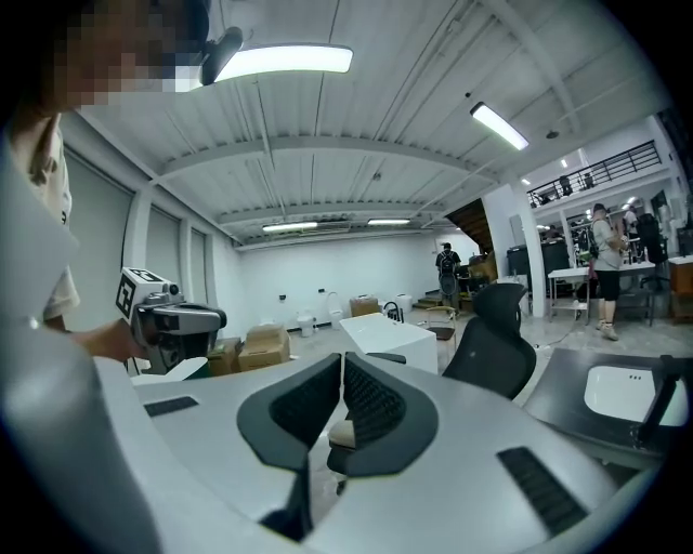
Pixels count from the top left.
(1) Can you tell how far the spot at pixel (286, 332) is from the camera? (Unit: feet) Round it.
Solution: ~9 feet
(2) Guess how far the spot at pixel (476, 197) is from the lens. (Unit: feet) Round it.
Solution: ~10 feet
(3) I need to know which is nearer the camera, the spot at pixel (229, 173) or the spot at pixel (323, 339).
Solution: the spot at pixel (229, 173)
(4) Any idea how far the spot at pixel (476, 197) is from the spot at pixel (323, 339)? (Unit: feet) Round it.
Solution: ~16 feet
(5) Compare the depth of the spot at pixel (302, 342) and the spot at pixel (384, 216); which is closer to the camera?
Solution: the spot at pixel (302, 342)
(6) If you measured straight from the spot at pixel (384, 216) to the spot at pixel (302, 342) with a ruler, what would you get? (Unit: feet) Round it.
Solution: ~13 feet
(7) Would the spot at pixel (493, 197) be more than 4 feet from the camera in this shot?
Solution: yes
